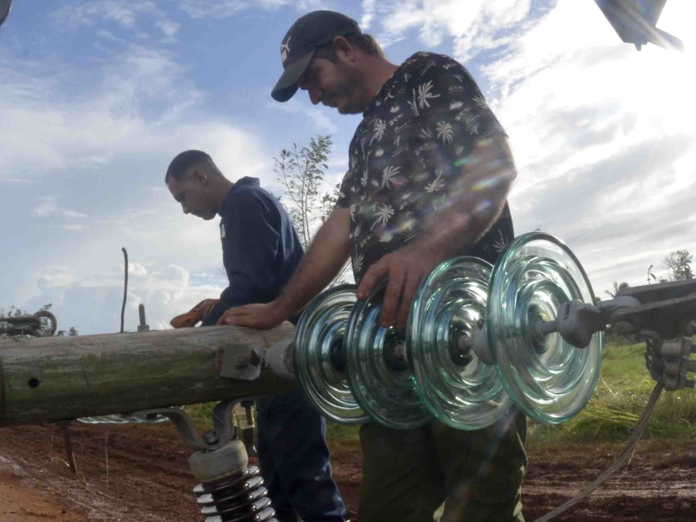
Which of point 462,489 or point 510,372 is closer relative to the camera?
point 510,372

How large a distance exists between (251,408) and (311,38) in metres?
2.16

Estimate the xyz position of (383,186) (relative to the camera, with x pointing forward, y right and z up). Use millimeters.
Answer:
(3357, 120, 268)

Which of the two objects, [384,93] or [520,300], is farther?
[384,93]

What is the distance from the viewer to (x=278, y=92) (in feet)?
12.2

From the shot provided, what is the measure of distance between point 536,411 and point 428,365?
1.03 feet

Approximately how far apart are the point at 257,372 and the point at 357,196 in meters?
0.77

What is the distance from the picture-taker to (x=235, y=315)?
3.44 metres

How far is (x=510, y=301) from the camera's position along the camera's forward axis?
8.30ft

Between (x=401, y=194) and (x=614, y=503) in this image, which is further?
(x=614, y=503)

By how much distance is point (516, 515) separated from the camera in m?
3.12

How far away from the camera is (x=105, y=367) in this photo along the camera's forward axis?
298cm

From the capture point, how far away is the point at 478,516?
305 cm

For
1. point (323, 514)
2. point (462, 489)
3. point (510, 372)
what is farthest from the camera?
point (323, 514)

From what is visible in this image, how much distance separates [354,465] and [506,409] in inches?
211

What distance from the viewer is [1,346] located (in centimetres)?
290

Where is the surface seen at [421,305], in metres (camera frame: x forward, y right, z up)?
(2.72, 0.20, -0.13)

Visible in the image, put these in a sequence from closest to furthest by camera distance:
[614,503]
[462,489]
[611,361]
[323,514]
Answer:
[462,489] < [323,514] < [614,503] < [611,361]

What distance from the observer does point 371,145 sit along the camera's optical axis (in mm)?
3454

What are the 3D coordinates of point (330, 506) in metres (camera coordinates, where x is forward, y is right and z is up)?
(4.16, -0.09, -1.09)

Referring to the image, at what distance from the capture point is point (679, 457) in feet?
22.8

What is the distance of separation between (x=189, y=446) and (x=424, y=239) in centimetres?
116

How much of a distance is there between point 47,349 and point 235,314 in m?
0.77
